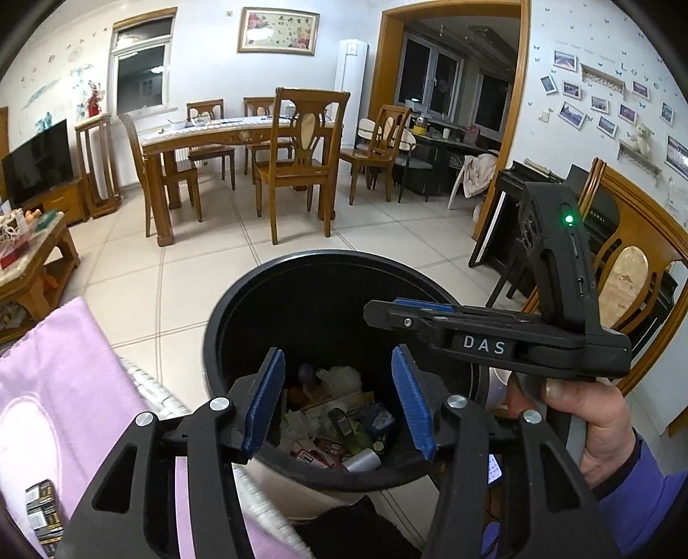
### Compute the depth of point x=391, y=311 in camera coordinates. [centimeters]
17.1

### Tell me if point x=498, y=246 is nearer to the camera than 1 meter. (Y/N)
N

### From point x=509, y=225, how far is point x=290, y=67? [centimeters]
307.5

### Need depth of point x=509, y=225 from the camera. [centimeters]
160.5

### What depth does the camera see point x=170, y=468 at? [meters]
0.060

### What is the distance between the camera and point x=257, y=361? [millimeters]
302

